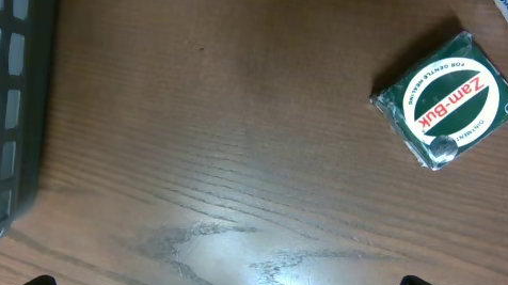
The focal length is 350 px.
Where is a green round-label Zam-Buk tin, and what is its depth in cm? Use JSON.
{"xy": [449, 103], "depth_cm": 21.5}
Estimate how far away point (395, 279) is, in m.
0.26
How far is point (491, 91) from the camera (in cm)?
21.0
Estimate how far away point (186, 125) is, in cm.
27.1
